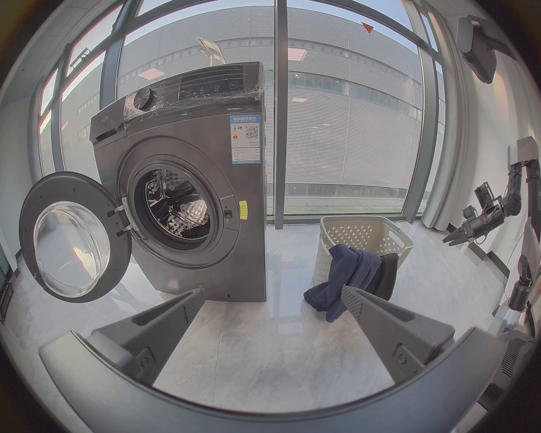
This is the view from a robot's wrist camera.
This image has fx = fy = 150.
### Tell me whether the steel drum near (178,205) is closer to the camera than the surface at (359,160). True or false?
true

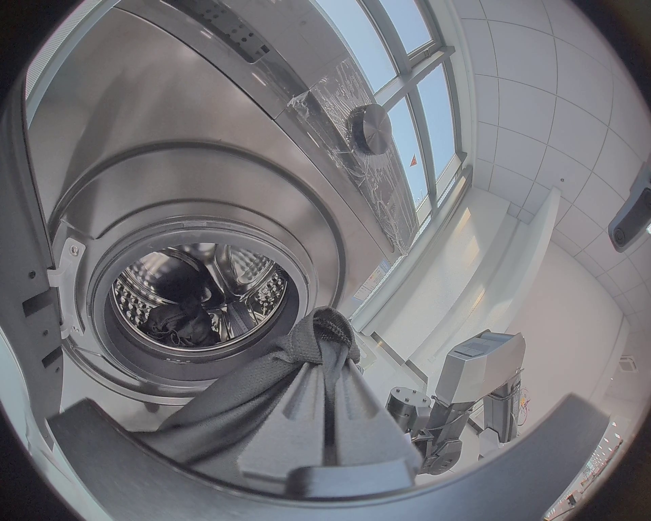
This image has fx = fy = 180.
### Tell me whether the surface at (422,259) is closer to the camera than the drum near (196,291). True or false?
false

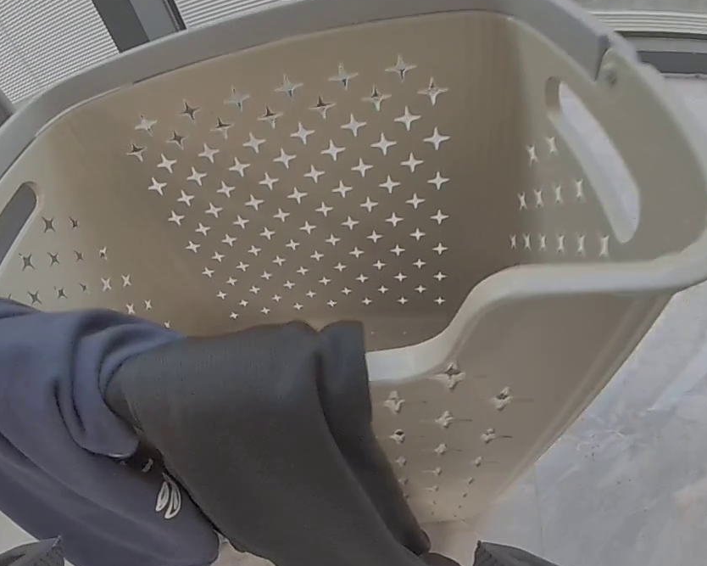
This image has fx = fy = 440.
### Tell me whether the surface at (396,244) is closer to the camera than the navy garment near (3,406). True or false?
false

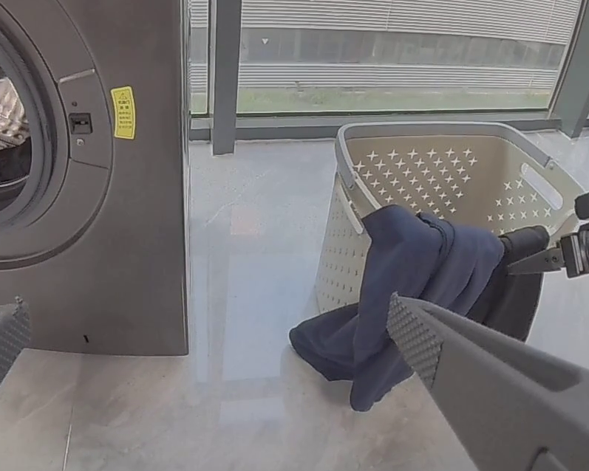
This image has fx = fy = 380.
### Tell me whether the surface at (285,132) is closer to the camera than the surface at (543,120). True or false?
true

